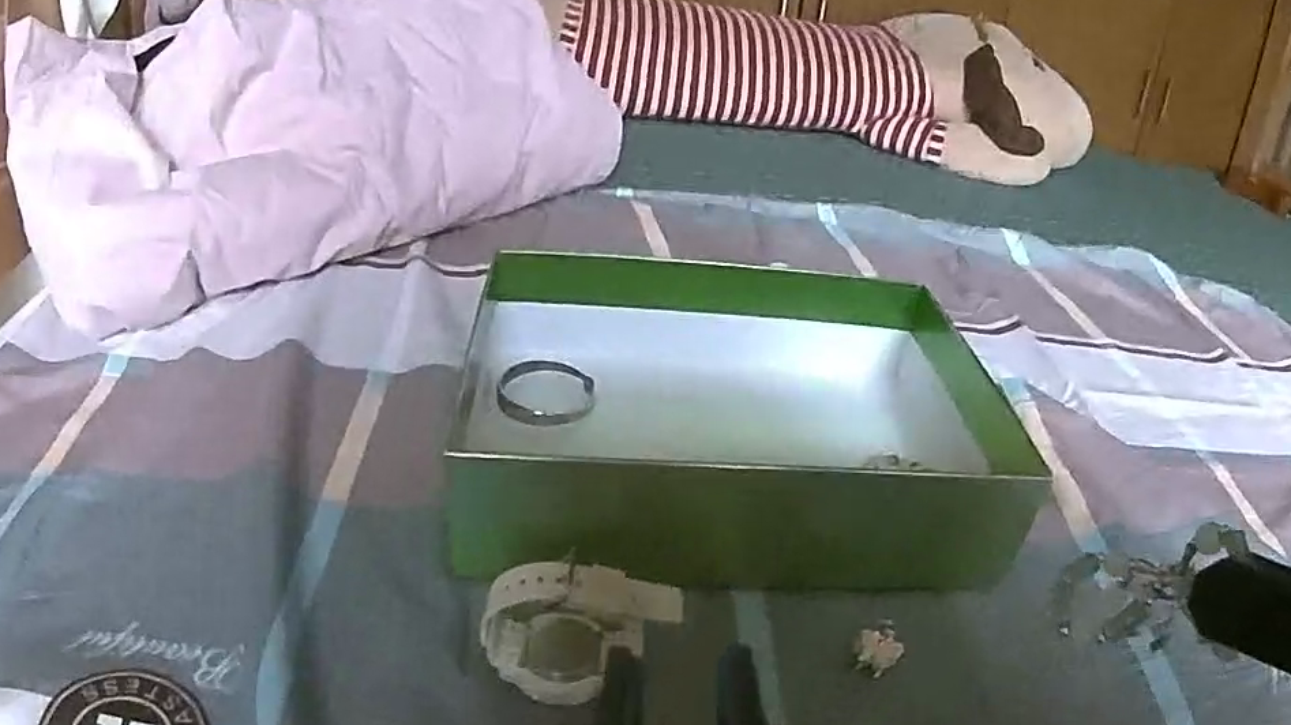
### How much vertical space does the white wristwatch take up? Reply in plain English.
It's 5.4 centimetres tall.

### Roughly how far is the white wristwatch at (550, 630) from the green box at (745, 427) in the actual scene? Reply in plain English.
It comes to 22.2 centimetres.

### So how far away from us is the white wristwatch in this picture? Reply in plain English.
It's 30.3 centimetres away.

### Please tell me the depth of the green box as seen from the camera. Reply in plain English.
It's roughly 49.0 centimetres from the lens.

